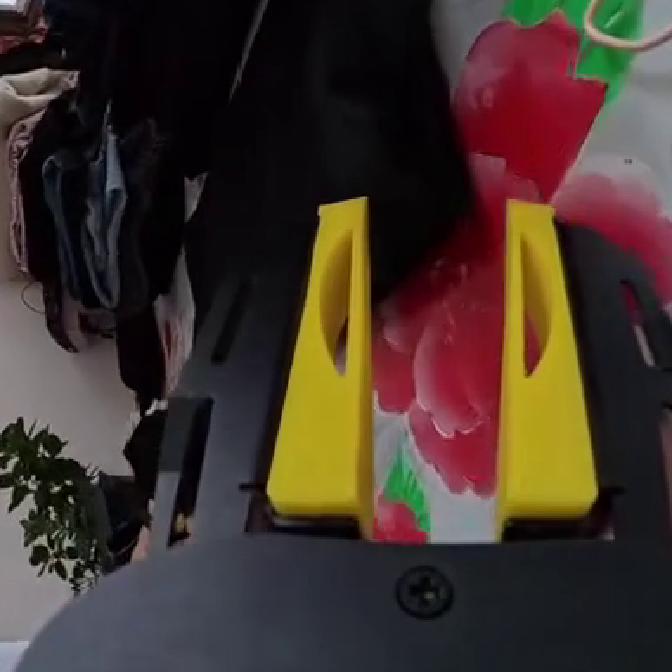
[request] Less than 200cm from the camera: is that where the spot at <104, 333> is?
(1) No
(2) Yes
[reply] (2)
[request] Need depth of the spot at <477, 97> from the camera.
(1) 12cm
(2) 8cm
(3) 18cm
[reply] (3)
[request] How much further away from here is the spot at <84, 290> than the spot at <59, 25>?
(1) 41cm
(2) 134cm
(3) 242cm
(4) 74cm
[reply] (1)
